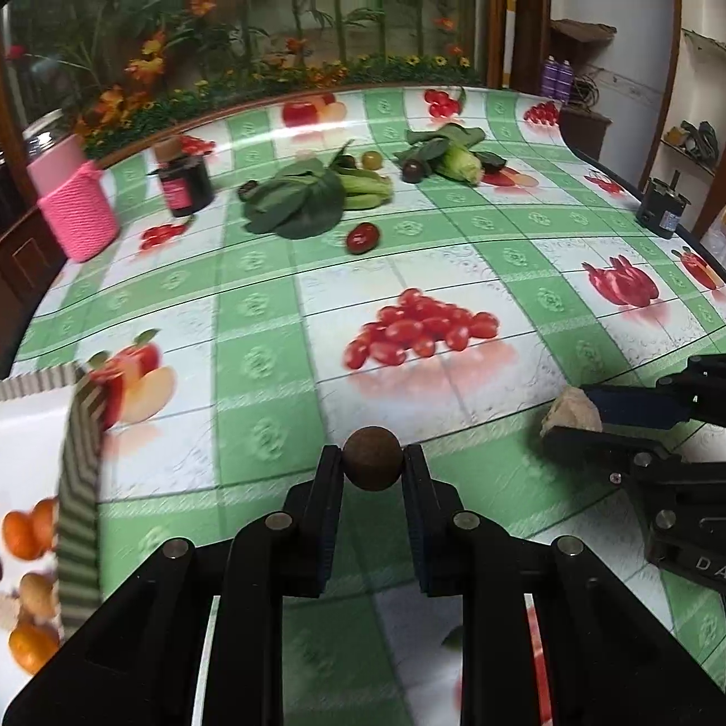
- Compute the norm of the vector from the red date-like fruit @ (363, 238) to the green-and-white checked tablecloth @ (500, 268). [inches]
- About 4.0 inches
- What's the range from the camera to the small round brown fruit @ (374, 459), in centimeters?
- About 11.0 centimeters
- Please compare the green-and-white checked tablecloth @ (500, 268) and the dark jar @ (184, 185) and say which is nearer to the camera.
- The green-and-white checked tablecloth
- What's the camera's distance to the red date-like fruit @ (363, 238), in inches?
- About 9.2 inches
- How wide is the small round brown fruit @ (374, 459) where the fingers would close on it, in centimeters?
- About 2.1 centimeters
